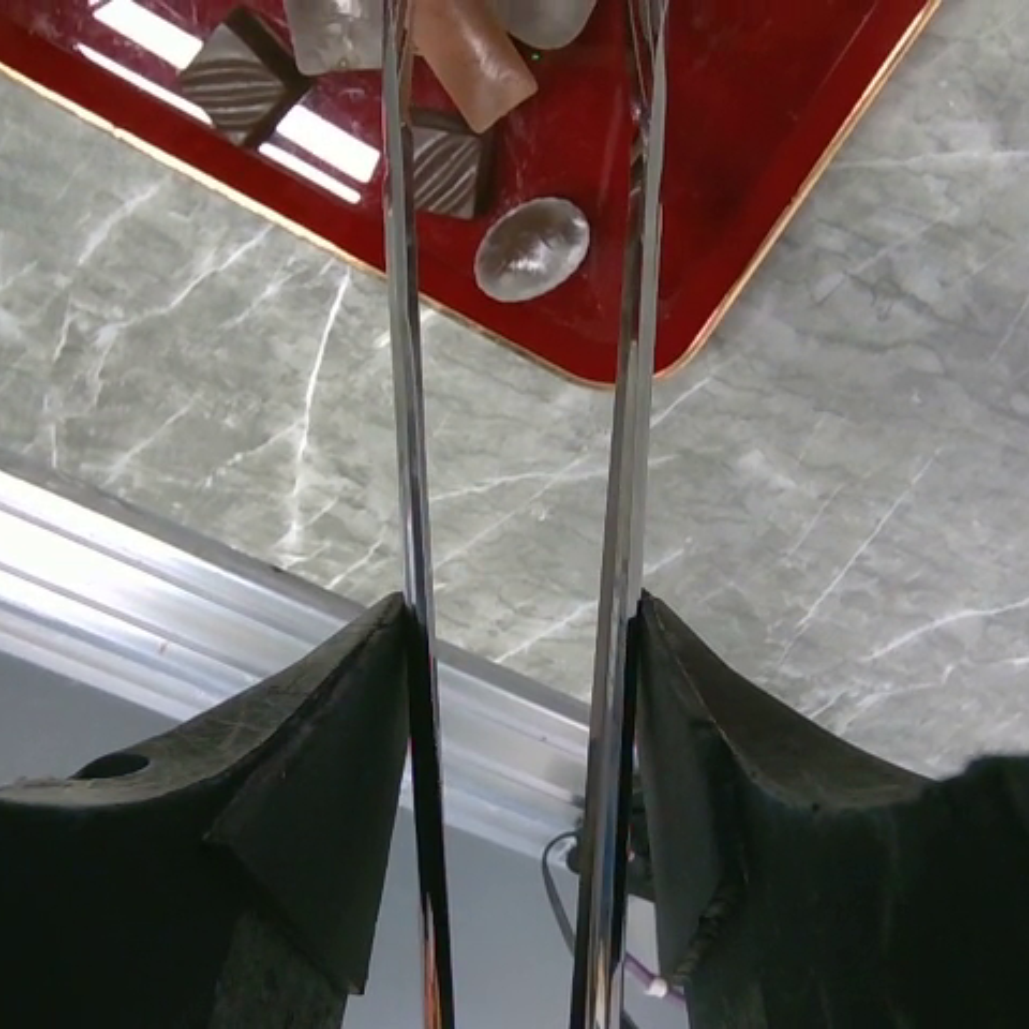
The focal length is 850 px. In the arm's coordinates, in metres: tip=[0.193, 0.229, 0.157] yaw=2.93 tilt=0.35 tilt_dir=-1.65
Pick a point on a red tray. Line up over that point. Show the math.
Red tray: pixel (772, 76)
Going straight down, the gripper lands at: (557, 360)
Gap right in the image ≈ 0.059 m
Gap up in the image ≈ 0.077 m
Image right, in the arm's axes = (cos(yaw), sin(yaw)) = (cos(2.93), sin(2.93)) = (-0.978, 0.210)
Image up, in the arm's axes = (-sin(yaw), cos(yaw)) = (-0.210, -0.978)
Move = gap right · image right + gap up · image up = 0.059 · (-0.978, 0.210) + 0.077 · (-0.210, -0.978) = (-0.074, -0.063) m
Target = tip + move = (0.193, 0.229) + (-0.074, -0.063) = (0.119, 0.166) m
Distance to move = √((-0.074)² + (-0.063)²) = 0.097 m
Lined up already (within 0.02 m)? 0.097 ≥ 0.02, so no
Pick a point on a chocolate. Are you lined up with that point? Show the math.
Chocolate: pixel (243, 80)
Going straight down, the gripper lands at: (557, 360)
Gap right in the image ≈ -0.083 m
Gap up in the image ≈ 0.077 m
Image right, in the arm's axes = (cos(yaw), sin(yaw)) = (cos(2.93), sin(2.93)) = (-0.978, 0.210)
Image up, in the arm's axes = (-sin(yaw), cos(yaw)) = (-0.210, -0.978)
Move = gap right · image right + gap up · image up = -0.083 · (-0.978, 0.210) + 0.077 · (-0.210, -0.978) = (0.065, -0.093) m
Target = tip + move = (0.193, 0.229) + (0.065, -0.093) = (0.258, 0.136) m
Distance to move = √(0.065² + (-0.093)²) = 0.113 m
Lined up (within 0.02 m)? 0.113 ≥ 0.02, so no
